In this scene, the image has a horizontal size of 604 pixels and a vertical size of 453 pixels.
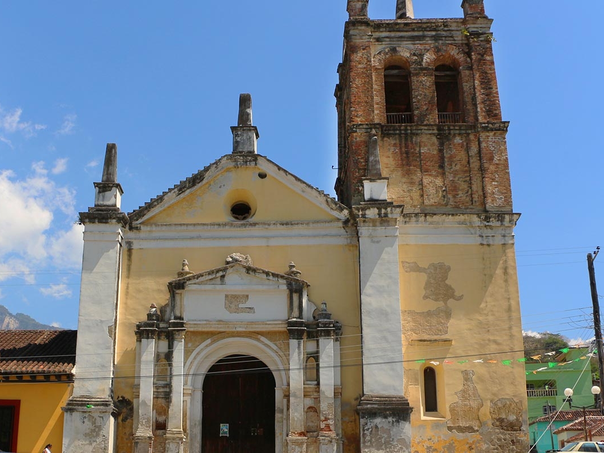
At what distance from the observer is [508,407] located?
18.7m

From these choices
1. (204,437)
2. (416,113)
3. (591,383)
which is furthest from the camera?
(591,383)

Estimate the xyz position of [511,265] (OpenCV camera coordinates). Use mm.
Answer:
(5636, 1043, 19761)

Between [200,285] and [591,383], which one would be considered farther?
[591,383]

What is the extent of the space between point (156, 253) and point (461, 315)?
8283 mm

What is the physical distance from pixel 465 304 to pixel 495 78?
284 inches

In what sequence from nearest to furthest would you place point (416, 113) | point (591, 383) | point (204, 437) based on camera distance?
point (204, 437) → point (416, 113) → point (591, 383)

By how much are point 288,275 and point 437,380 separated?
4.75 meters

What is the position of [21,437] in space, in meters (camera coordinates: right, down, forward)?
(-6.99, 5.25, 18.20)

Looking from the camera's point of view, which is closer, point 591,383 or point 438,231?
point 438,231

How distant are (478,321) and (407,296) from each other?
194 cm

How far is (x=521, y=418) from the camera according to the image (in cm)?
1857

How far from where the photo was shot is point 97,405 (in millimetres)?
17885

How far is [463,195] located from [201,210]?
24.1 ft

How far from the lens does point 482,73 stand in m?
22.1

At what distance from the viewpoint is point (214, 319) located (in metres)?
18.6

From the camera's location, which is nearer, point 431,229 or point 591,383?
point 431,229

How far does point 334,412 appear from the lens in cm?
1807

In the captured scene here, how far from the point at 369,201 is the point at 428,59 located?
19.1ft

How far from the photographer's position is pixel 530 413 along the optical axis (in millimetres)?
46294

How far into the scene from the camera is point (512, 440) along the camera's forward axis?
1848cm

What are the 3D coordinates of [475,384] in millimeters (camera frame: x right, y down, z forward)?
(4461, 4062, 18846)

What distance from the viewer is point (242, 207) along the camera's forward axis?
2049cm
